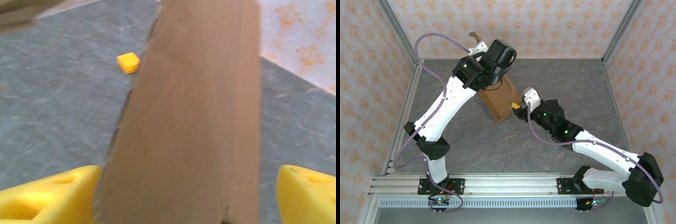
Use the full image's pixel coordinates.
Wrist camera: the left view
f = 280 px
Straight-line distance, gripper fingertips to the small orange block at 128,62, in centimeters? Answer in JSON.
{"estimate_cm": 44.1}
